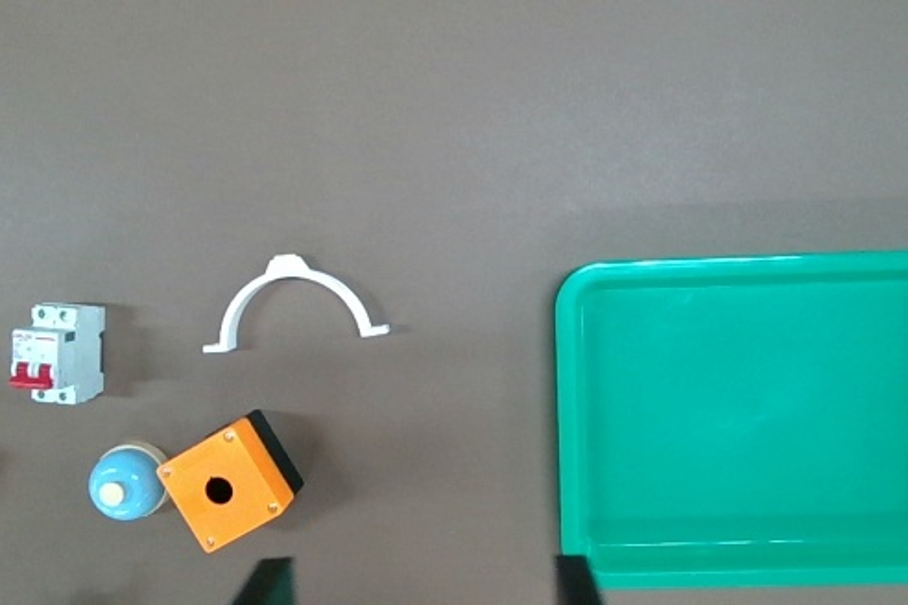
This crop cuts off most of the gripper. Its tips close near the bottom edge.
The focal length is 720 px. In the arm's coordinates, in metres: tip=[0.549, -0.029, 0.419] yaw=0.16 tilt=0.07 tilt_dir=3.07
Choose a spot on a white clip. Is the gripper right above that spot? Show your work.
White clip: pixel (286, 264)
Where the gripper would land: (486, 348)
Error right in the picture ≈ -0.159 m
Error up in the picture ≈ 0.070 m
Picture right, in the arm's axes = (cos(yaw), sin(yaw)) = (cos(0.16), sin(0.16)) = (0.987, 0.159)
Picture up, in the arm's axes = (-sin(yaw), cos(yaw)) = (-0.159, 0.987)
Move = error right × picture right + error up × picture up = -0.159 × (0.987, 0.159) + 0.070 × (-0.159, 0.987) = (-0.168, 0.044) m
New position = tip + move = (0.549, -0.029) + (-0.168, 0.044) = (0.381, 0.015) m
Distance to move = √((-0.168)² + 0.044²) = 0.174 m
Lined up (within 0.02 m)? 0.174 ≥ 0.02, so no
